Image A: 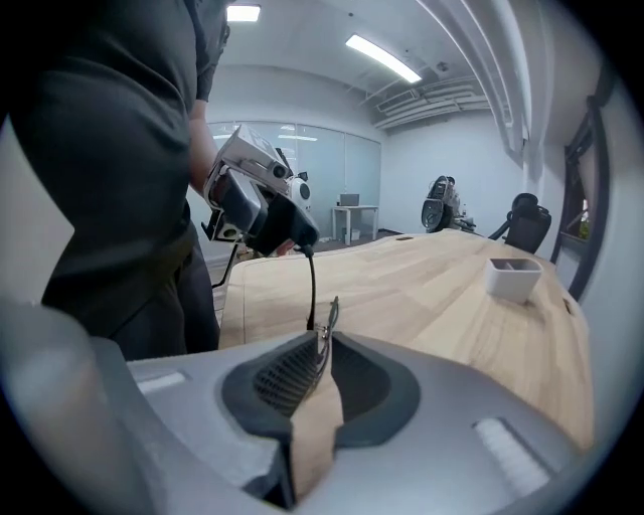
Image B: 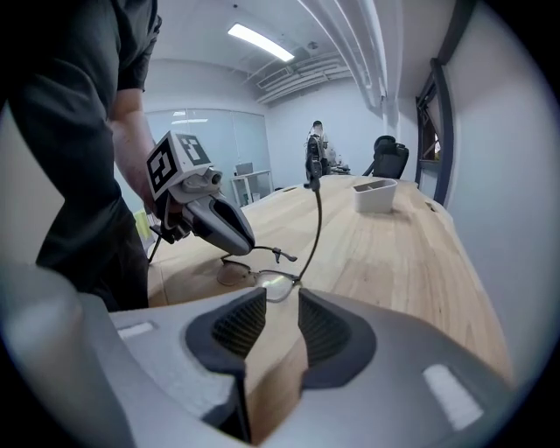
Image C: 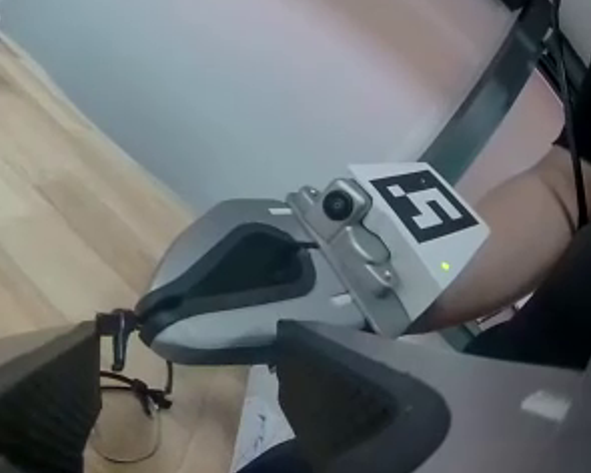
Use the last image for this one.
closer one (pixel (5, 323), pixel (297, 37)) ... Pixel (5, 323)
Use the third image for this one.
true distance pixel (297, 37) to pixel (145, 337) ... 0.90 m
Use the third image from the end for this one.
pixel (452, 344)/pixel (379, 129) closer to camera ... Pixel (452, 344)
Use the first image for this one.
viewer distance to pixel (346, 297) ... 0.28 m
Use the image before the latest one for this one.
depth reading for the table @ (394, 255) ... 0.18 m
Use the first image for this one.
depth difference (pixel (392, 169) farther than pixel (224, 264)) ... 0.91 m
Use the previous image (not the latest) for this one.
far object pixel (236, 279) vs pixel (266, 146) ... Pixel (266, 146)
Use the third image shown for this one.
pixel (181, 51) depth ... 0.75 m
